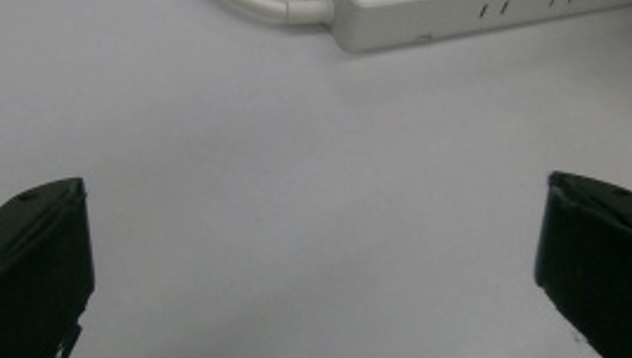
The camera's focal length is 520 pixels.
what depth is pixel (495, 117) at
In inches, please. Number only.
8.8

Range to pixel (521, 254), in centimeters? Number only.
18.3

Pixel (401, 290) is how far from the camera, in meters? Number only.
0.165

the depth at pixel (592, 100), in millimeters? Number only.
243

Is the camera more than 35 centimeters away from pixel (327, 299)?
No

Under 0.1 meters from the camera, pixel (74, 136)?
No

